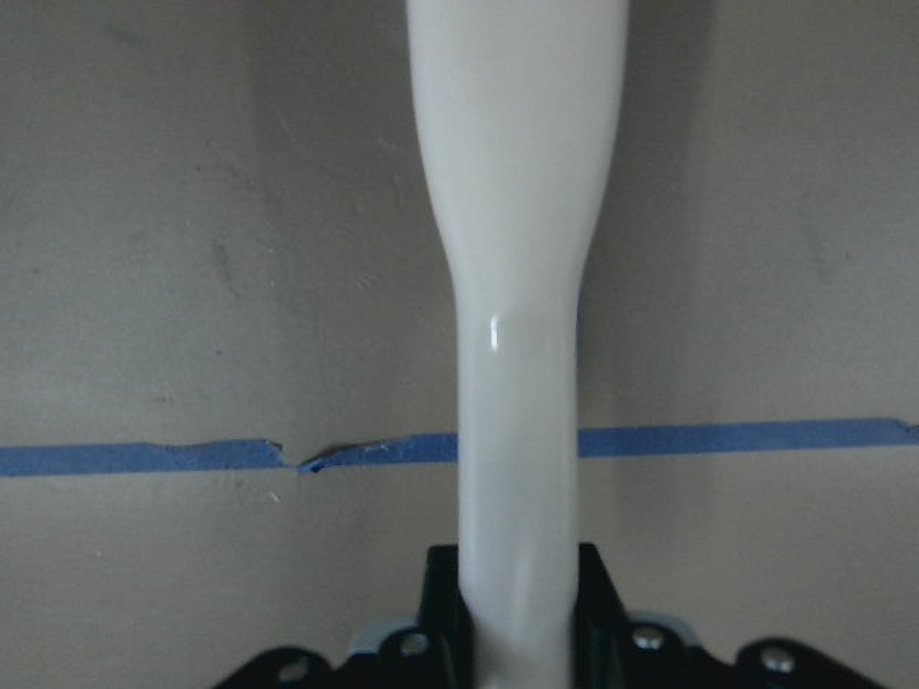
| fingertip distance (the white brush handle located at (514, 78)) | 11.5 centimetres |
